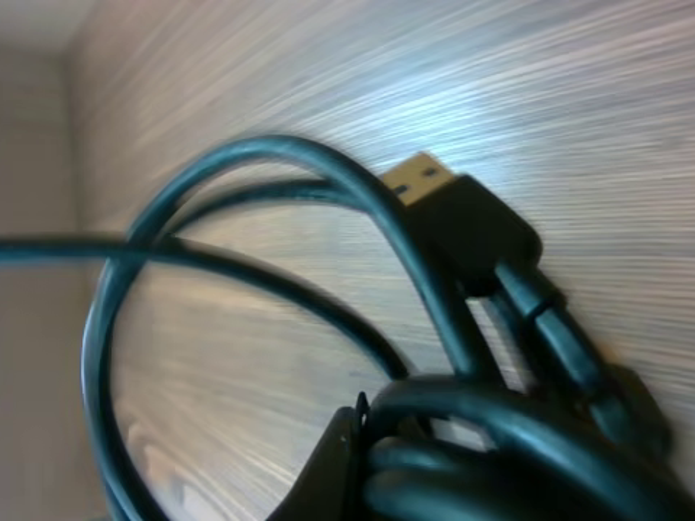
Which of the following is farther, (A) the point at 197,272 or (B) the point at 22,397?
(B) the point at 22,397

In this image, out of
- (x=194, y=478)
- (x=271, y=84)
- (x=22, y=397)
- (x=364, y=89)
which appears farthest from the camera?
(x=22, y=397)

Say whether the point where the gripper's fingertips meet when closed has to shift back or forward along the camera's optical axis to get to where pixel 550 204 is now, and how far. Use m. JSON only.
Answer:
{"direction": "forward", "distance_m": 0.112}

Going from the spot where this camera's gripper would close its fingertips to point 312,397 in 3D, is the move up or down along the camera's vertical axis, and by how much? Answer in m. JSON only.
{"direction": "down", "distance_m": 0.070}

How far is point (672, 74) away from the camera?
0.546ft

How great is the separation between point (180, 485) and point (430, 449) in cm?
62.9

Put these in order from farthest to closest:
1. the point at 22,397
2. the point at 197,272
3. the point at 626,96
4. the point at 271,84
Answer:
the point at 22,397 → the point at 197,272 → the point at 271,84 → the point at 626,96

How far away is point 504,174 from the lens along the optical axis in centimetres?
22.3

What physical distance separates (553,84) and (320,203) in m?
0.17

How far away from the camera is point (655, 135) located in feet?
0.57

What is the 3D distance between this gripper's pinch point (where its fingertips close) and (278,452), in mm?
347

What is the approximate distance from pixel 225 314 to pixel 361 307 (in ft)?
0.63

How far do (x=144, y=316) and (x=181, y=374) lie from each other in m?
0.12

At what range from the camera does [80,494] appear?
821 mm

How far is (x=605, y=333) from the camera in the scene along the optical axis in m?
0.20

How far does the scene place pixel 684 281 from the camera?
171 mm

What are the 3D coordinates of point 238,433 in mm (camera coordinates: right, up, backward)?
(-105, -168, -464)

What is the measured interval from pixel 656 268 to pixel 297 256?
0.789 feet

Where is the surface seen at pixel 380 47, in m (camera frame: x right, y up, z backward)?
(0.020, 0.125, -0.273)

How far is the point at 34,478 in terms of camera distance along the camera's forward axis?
2.553 ft

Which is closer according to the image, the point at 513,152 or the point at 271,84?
the point at 513,152

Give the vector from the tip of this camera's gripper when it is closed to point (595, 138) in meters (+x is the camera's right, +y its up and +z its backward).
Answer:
(0.098, 0.086, -0.095)

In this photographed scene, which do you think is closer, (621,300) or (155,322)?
(621,300)

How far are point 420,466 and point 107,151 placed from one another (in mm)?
705

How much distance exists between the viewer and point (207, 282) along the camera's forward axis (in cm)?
47.6

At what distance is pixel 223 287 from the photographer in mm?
450

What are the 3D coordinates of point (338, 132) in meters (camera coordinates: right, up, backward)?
(-0.006, 0.084, -0.309)
